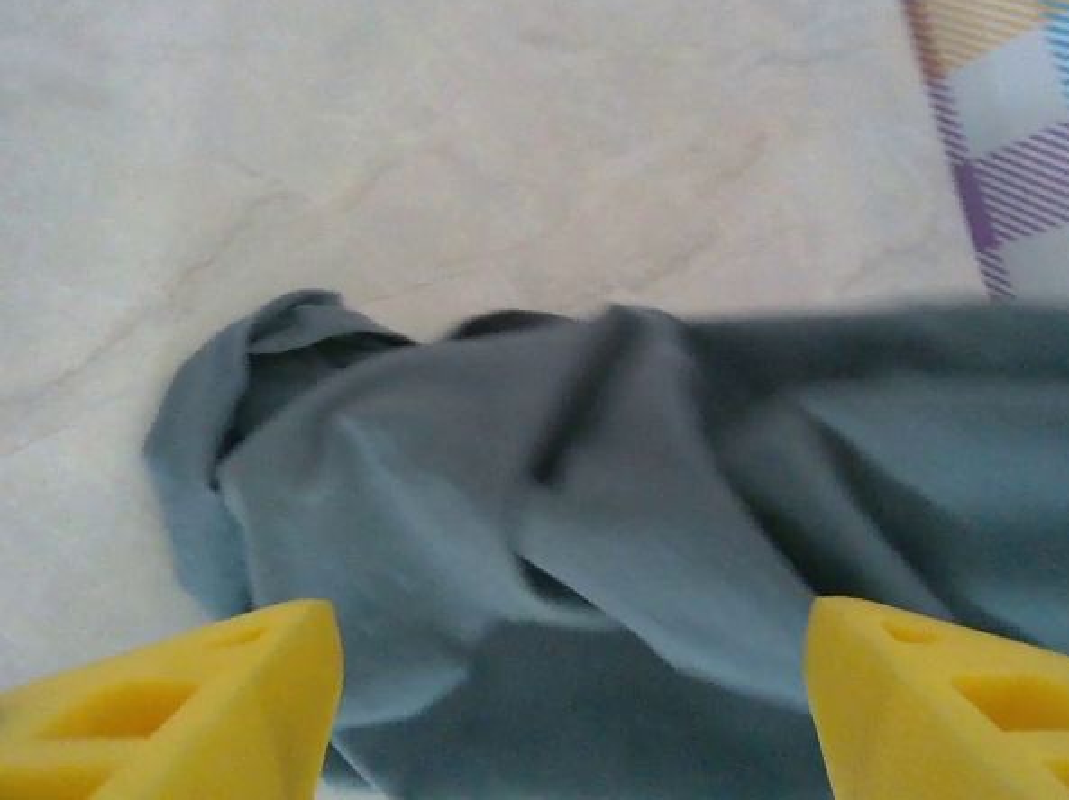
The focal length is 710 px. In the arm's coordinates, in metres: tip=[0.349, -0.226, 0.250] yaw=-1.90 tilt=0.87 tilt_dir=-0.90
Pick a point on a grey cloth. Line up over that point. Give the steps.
Grey cloth: pixel (570, 528)
Going straight down, the gripper lands at: (293, 585)
Offset right in the image ~ 0.045 m
Offset up in the image ~ 0.016 m
Image right, in the arm's axes = (cos(yaw), sin(yaw)) = (cos(-1.90), sin(-1.90)) = (-0.323, -0.946)
Image up, in the arm's axes = (-sin(yaw), cos(yaw)) = (0.946, -0.323)
Move = offset right * image right + offset up * image up = 0.045 * (-0.323, -0.946) + 0.016 * (0.946, -0.323) = (0.001, -0.048) m
New position = tip + move = (0.349, -0.226) + (0.001, -0.048) = (0.350, -0.274) m
Length of the move = sqrt(0.001**2 + (-0.048)**2) = 0.048 m
Already lined up (within 0.02 m)? 0.048 >= 0.02, so no
